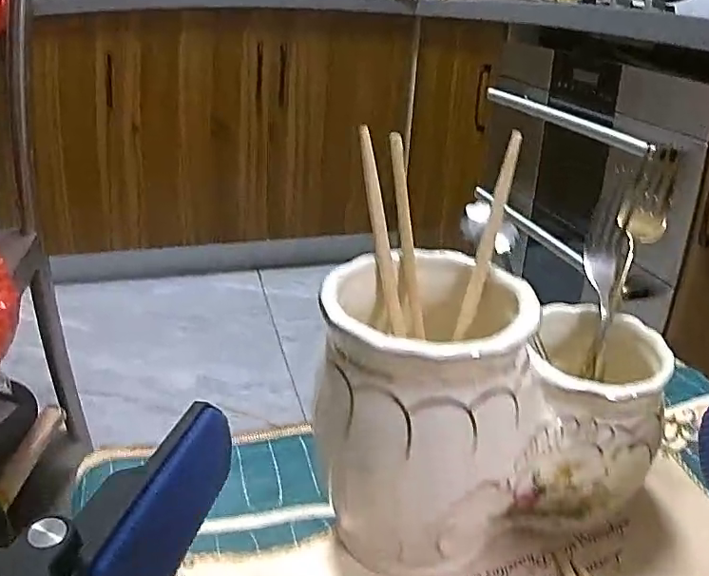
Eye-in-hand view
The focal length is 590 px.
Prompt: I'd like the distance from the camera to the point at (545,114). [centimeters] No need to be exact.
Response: 89 centimeters.

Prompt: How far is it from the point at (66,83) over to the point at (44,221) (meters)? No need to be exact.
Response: My estimate is 0.38 meters.

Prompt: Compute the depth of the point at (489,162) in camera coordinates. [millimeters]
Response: The point at (489,162) sits about 1187 millimeters away.

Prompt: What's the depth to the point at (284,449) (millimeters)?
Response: The point at (284,449) sits about 322 millimeters away.

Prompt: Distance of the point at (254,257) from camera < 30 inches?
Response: Nope

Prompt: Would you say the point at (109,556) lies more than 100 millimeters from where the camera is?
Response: Nope

